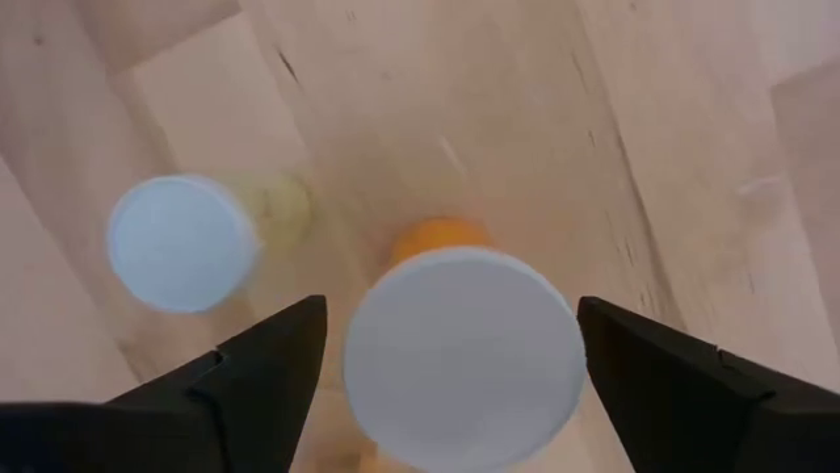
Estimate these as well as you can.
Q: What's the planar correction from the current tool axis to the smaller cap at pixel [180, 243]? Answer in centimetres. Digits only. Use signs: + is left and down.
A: [5.5, -2.7]
